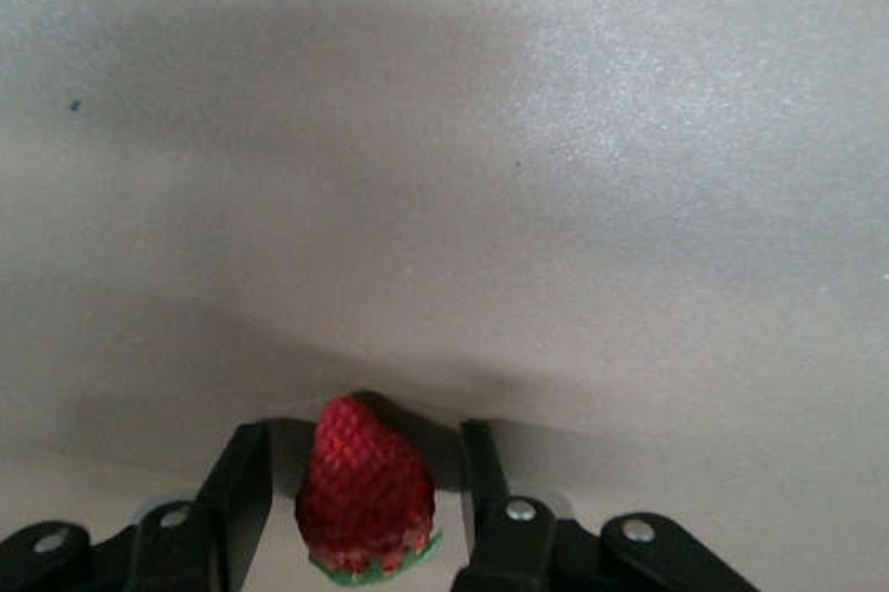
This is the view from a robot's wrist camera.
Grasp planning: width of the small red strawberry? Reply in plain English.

From the image, the width of the small red strawberry is estimated at 29 mm.

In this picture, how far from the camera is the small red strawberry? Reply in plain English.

The small red strawberry lies at roughly 133 mm from the camera.

